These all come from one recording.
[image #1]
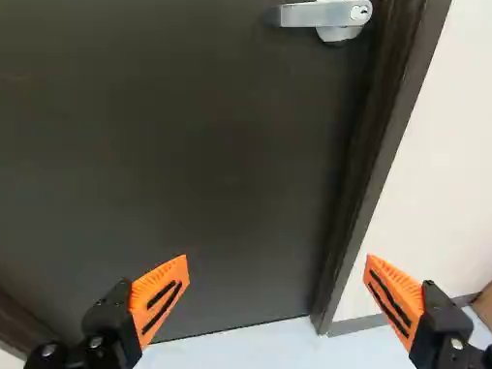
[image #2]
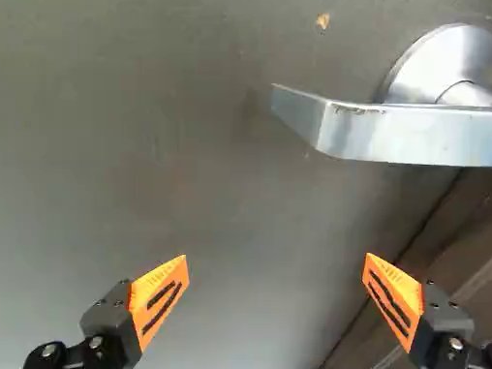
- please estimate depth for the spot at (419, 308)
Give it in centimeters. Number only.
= 10.4
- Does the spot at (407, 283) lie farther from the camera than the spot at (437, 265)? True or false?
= false
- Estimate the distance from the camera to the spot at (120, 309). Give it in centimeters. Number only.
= 11.5
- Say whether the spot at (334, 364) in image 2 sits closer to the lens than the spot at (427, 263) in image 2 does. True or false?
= false
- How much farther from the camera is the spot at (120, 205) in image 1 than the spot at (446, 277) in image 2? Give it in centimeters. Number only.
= 33.0
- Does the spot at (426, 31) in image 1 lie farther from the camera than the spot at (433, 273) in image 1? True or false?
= false
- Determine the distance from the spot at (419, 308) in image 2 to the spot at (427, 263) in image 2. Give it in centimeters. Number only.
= 15.7
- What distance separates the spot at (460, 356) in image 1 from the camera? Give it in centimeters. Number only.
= 8.0
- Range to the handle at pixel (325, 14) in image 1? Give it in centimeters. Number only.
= 30.2
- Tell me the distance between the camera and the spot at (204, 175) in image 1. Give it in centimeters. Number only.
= 50.0
